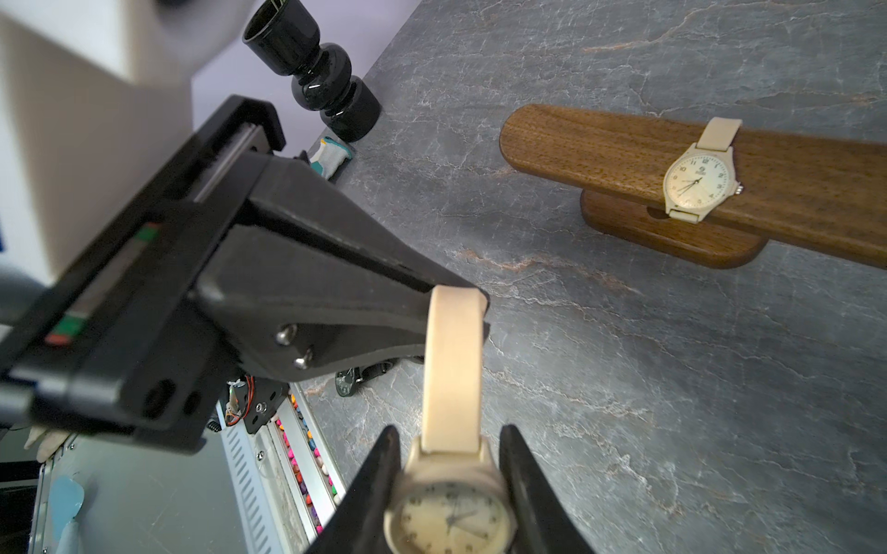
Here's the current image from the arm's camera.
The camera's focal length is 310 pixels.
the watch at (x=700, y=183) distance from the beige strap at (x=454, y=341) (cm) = 17.9
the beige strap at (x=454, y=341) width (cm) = 1.4
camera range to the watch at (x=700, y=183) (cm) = 17.3
